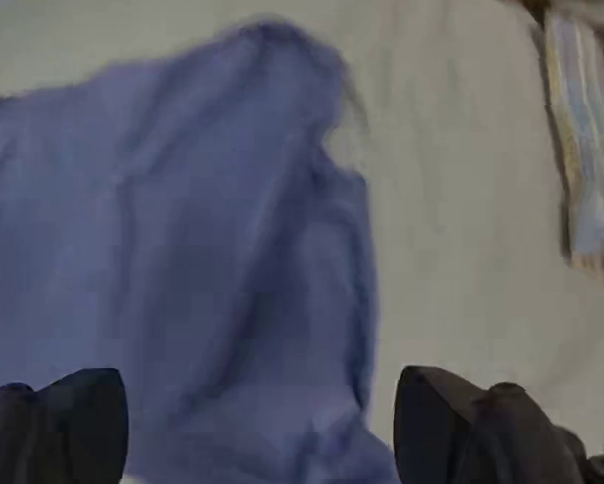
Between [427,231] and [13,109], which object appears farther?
[13,109]

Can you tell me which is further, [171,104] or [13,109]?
[13,109]

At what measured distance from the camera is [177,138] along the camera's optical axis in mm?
366

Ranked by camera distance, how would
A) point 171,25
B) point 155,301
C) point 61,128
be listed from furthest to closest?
point 171,25
point 61,128
point 155,301

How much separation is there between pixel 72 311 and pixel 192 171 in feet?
0.518

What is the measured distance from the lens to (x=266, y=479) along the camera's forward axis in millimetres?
237

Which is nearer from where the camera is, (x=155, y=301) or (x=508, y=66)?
(x=155, y=301)

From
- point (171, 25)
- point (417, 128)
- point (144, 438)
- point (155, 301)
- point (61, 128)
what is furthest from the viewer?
point (171, 25)

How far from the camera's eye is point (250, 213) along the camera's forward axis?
0.324 m

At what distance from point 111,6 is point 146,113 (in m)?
0.335

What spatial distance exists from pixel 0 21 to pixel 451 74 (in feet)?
2.918

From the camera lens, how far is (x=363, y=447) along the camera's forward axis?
0.776ft

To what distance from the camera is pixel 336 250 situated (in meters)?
0.305

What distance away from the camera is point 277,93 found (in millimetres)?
377

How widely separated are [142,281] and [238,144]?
14.6 cm

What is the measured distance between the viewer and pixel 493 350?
25.9cm

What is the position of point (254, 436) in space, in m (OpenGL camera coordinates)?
(-0.028, -0.126, -0.249)

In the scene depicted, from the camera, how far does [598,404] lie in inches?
8.90

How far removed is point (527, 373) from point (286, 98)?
306mm

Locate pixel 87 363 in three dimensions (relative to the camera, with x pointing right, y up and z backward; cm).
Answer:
(-15.8, -9.5, -27.6)

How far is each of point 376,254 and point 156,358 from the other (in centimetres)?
17.6

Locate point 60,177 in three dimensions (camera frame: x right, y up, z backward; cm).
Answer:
(-23.2, 5.9, -35.0)

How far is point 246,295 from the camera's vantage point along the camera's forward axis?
295 mm
